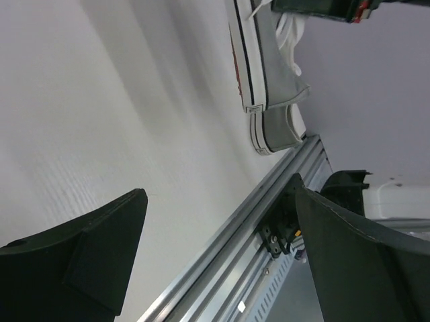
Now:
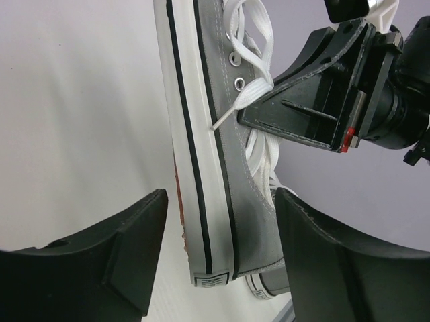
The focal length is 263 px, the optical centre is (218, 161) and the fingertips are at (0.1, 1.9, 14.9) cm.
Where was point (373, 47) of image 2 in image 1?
out of view
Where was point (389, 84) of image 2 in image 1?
out of view
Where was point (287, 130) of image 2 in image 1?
[311, 10]
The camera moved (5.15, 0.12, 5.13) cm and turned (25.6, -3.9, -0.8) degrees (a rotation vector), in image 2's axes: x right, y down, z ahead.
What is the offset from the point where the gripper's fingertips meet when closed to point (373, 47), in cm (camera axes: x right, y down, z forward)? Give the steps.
Match in image 1: out of view, so can't triangulate
Depth ≈ 20.0 cm
Right of the camera ≈ 11.9 cm
Down from the camera ≈ -8.8 cm
From the fingertips = (right, down, depth) - fingertips = (11.9, -8.8, 20.0) - (0.1, 1.9, 14.9) = (11.8, -10.7, 5.1) cm
Would the fingertips close on that exact spot? no
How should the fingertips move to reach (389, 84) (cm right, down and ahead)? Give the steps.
Match in image 1: out of view, so can't triangulate
Depth ≈ 23.4 cm
Right of the camera ≈ 15.4 cm
Down from the camera ≈ -7.0 cm
From the fingertips = (right, down, depth) - fingertips = (15.4, -7.0, 23.4) - (0.1, 1.9, 14.9) = (15.3, -8.9, 8.5) cm
Would the fingertips close on that exact spot? no
